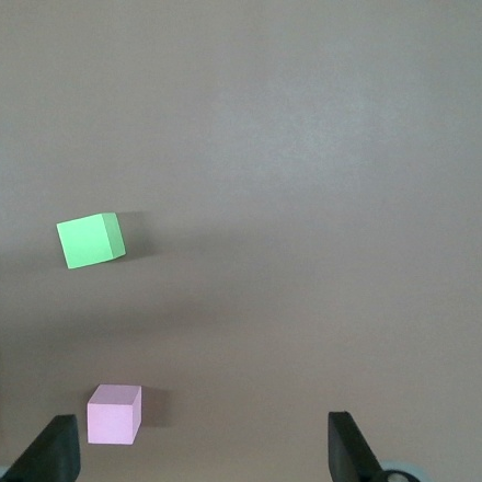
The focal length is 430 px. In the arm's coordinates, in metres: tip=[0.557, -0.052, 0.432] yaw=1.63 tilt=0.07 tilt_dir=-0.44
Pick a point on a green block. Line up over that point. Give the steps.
Green block: at (92, 240)
Spot straight below the gripper: (231, 253)
Error right in the image ~ -0.171 m
Error up in the image ~ 0.027 m
Image right, in the arm's axes = (cos(yaw), sin(yaw)) = (cos(1.63), sin(1.63)) = (-0.059, 0.998)
Image up, in the arm's axes = (-sin(yaw), cos(yaw)) = (-0.998, -0.059)
Move = error right * image right + error up * image up = -0.171 * (-0.059, 0.998) + 0.027 * (-0.998, -0.059) = (-0.017, -0.172) m
New position = tip + move = (0.557, -0.052) + (-0.017, -0.172) = (0.540, -0.224) m
Distance to move = sqrt((-0.017)**2 + (-0.172)**2) = 0.173 m
Lined up to begin with (within 0.02 m)? 0.173 >= 0.02, so no
